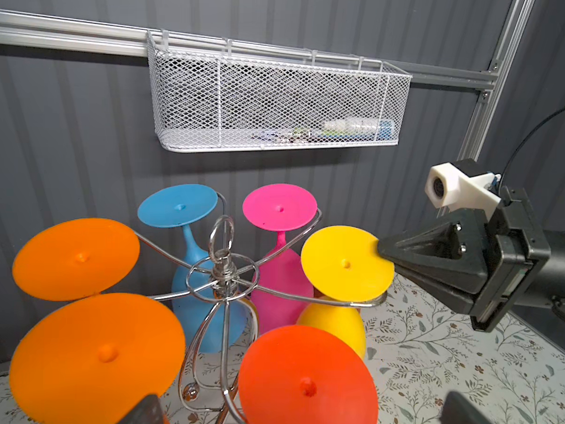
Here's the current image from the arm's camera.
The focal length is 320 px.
Input: How much distance separates the camera from the surface at [325, 153], in centimetres? No need to be exact. Just the number.
Output: 67
Input: what is distance of the surface at [320, 279] to the camera
(Unit: centimetres) No need to be exact. Just the number.
Output: 23
Input: What's the camera's distance to the surface at [302, 407], in centimetres? No need to be exact. Just the number.
Output: 15
Input: am i right that the surface at [295, 147] is further from camera than the surface at [329, 42]
True or false?
Output: false
Input: Compute the depth of the surface at [275, 48] in camera coordinates. (Unit: centimetres) No need to be exact. Just the number.
Output: 51
Input: What's the camera depth reading for the surface at [467, 377], in centimetres? No need to be exact. Just the number.
Output: 56
Input: Distance between the surface at [275, 48] and the surface at [320, 279] please
(Unit: centimetres) No need to be exact. Just the number.
Output: 40
